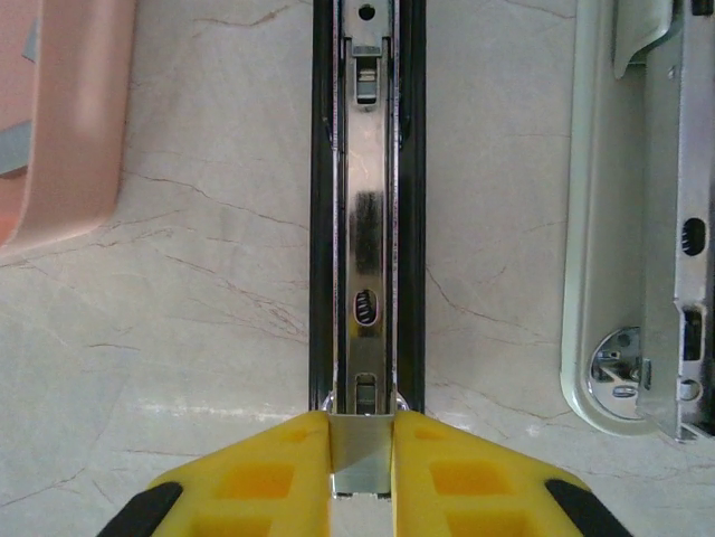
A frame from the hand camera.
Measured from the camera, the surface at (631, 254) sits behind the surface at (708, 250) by 0.9 inches.
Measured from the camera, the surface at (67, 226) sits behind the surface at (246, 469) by 1.9 inches.
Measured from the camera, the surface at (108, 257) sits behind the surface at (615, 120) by 0.9 inches.
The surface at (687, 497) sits 5.4 inches from the camera.
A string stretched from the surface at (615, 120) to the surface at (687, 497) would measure 4.7 inches.
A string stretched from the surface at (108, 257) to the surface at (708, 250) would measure 6.6 inches.
